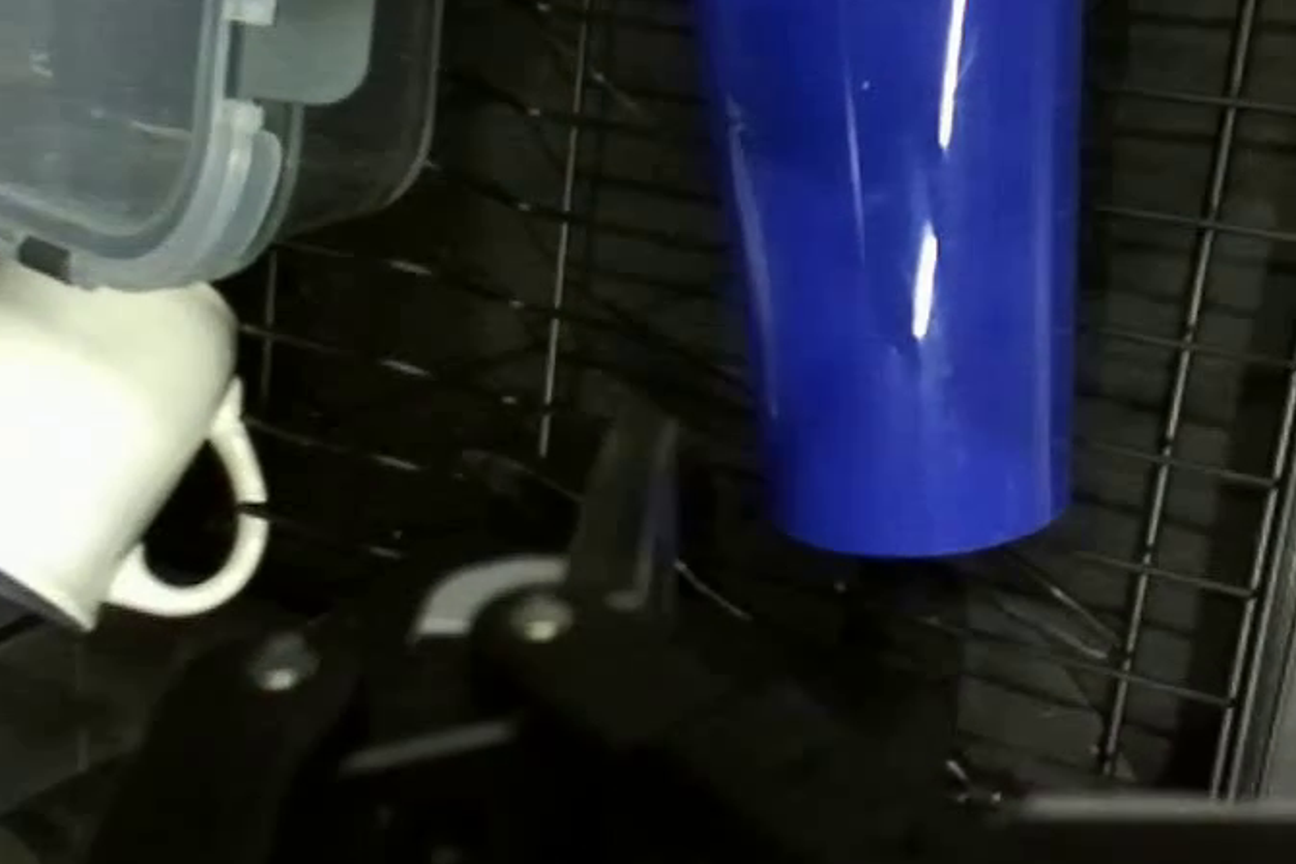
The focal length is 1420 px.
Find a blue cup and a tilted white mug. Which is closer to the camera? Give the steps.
Blue cup: at (898, 165), depth ≈ 27.4 cm
Tilted white mug: at (51, 416), depth ≈ 38.3 cm
Comparison: 27.4 < 38.3
Closer to the camera: blue cup
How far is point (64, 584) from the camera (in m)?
0.376
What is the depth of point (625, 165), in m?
0.398
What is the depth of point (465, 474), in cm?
42.9
